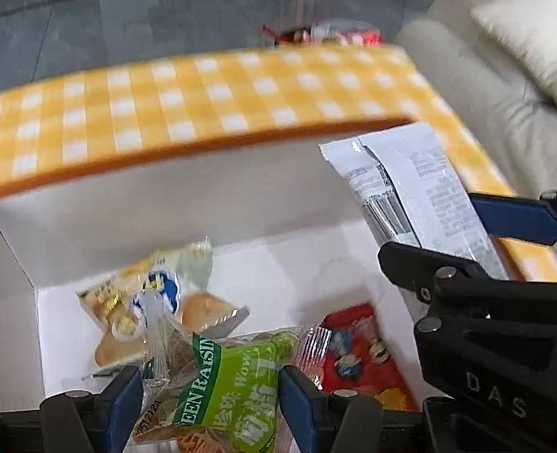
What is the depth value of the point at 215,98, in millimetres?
472
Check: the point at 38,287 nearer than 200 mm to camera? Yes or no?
No
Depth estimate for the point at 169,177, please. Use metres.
0.262
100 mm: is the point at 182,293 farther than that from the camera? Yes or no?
Yes
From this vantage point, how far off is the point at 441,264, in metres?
0.134
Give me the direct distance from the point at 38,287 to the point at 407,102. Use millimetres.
462
